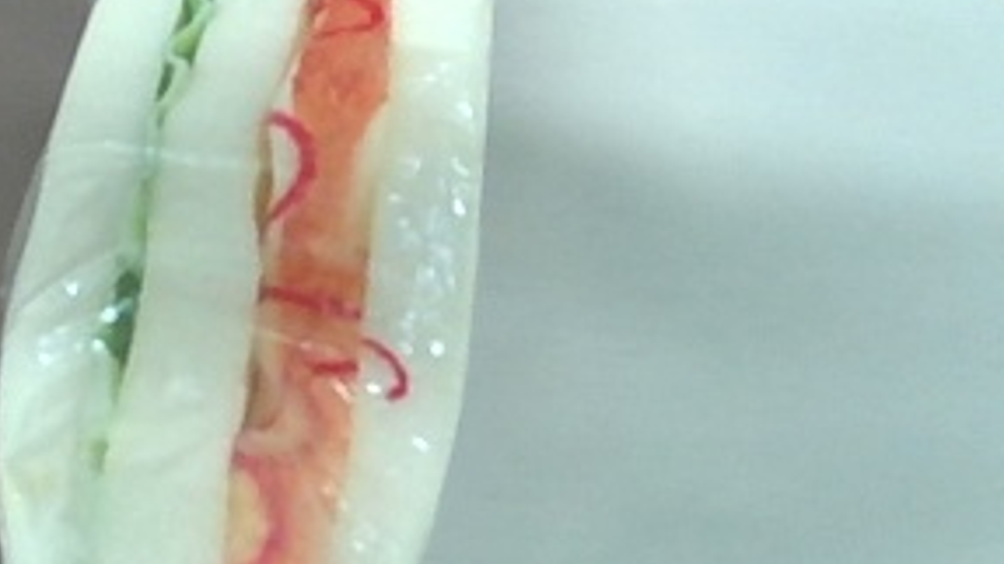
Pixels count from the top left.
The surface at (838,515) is 0 inches above the tabletop.
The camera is 11 inches above the tabletop.
